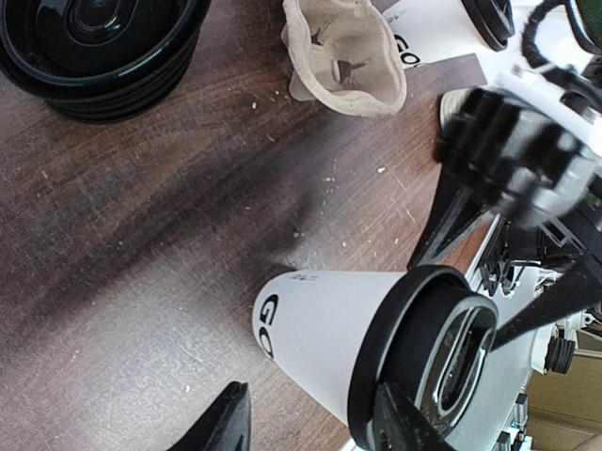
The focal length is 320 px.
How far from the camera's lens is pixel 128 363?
145 millimetres

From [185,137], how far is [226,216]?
5.2cm

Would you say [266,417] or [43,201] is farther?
[266,417]

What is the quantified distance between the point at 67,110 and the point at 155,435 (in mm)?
182

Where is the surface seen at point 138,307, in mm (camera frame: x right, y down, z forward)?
(-92, 39, 151)

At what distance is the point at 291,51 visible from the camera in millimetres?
158

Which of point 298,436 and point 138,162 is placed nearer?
point 138,162

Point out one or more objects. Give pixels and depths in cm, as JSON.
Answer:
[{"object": "cup", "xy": [324, 334], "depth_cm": 12.3}, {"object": "brown pulp carrier", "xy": [347, 55], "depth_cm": 22.8}]

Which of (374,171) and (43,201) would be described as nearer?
(43,201)

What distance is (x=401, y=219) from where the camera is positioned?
281mm

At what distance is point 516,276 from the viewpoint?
19.01 inches

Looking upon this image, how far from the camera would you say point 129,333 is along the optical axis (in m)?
0.147

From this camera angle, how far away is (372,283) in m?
0.130

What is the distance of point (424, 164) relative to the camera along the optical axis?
1.009 feet

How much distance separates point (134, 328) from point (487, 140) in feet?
0.577

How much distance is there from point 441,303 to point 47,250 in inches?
7.08

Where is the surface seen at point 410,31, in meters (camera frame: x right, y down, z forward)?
(0.089, -0.179, 0.229)

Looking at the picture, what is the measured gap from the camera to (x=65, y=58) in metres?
0.081
